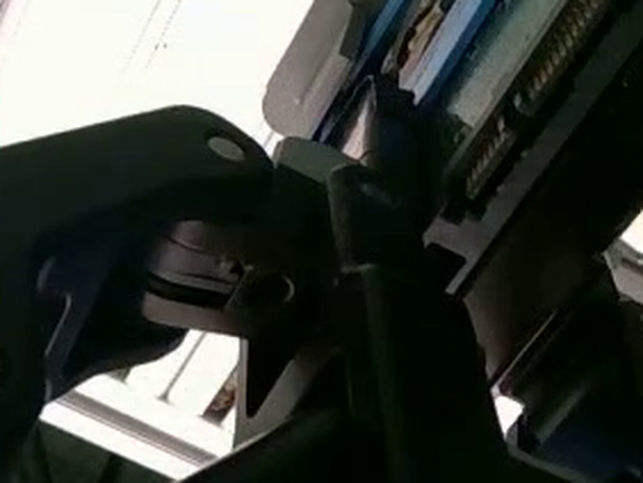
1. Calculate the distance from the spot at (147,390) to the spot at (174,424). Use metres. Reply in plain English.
Just about 0.019 meters.
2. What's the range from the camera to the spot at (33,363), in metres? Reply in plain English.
0.074 meters from the camera.
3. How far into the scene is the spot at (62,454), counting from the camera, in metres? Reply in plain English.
Roughly 1.408 meters from the viewpoint.
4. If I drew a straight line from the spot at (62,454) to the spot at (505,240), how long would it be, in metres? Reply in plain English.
Roughly 1.394 meters.
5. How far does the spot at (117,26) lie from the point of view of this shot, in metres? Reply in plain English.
About 0.272 meters from the camera.
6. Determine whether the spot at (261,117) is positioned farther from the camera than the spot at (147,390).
No.
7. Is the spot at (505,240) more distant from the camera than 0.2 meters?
No.
